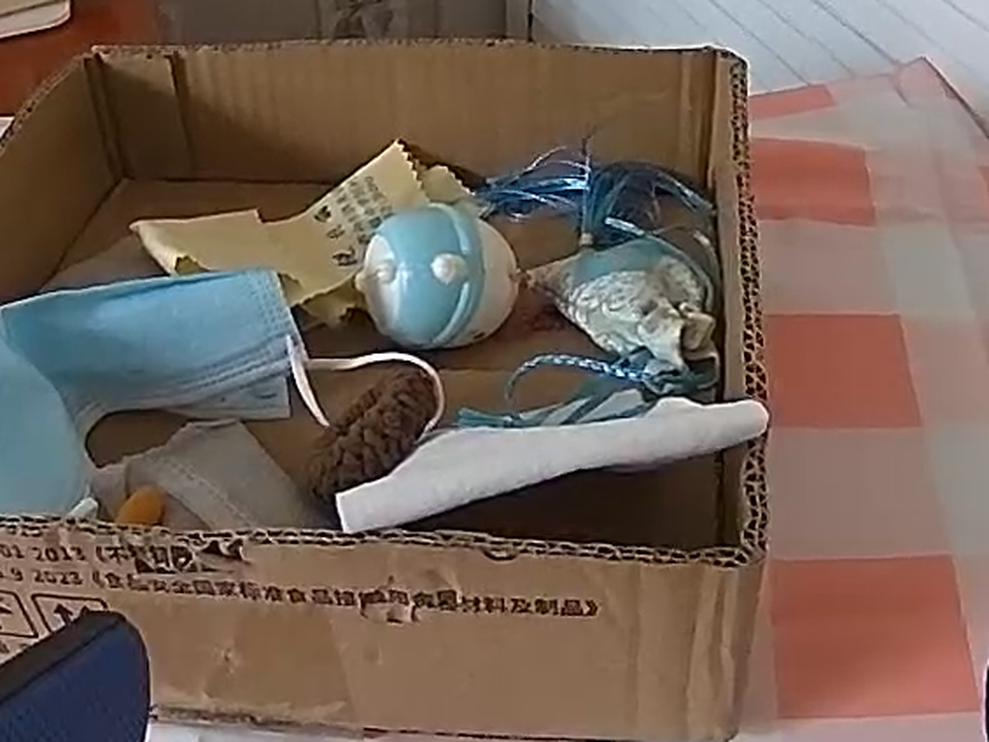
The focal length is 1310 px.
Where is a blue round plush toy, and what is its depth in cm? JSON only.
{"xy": [438, 273], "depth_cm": 39.5}
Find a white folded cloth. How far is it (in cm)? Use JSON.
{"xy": [566, 461], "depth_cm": 28.3}
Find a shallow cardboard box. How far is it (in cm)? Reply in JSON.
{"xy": [303, 637], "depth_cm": 29.9}
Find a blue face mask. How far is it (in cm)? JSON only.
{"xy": [128, 356], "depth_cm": 37.2}
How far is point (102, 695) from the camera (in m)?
0.118
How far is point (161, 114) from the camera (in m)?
0.488
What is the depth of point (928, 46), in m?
0.608
